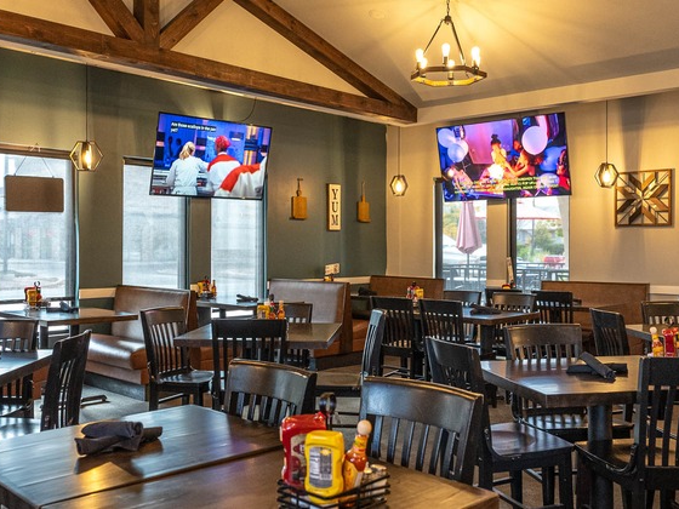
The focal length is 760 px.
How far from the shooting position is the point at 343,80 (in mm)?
9040

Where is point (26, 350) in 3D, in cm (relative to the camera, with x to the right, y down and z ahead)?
(-176, 54, 423)

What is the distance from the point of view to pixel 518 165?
9.17 meters

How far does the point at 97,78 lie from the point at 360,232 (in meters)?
4.21

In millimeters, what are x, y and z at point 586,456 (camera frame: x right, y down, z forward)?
(1028, 841, 3163)

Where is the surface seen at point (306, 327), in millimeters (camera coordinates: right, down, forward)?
(-233, 512, 5287)

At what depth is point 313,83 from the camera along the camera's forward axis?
862cm

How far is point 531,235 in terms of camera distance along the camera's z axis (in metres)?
9.52

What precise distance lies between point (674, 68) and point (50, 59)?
20.2 feet

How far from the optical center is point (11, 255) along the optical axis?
7245 mm

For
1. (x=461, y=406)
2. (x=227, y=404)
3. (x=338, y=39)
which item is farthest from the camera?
(x=338, y=39)

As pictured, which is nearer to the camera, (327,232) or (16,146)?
(16,146)

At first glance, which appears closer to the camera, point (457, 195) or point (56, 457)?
point (56, 457)

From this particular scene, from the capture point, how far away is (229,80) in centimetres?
749

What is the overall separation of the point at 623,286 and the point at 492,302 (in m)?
2.39

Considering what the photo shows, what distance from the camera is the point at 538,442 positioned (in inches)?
130

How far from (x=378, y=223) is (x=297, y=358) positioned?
5927mm

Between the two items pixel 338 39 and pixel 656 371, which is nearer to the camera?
pixel 656 371

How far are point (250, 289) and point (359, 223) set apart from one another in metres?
2.04

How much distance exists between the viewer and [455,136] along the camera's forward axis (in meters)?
9.75

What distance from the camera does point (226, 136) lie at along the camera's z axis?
27.6 feet

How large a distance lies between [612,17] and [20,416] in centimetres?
604

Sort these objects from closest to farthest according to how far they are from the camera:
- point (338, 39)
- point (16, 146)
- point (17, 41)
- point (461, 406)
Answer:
point (461, 406) → point (17, 41) → point (16, 146) → point (338, 39)
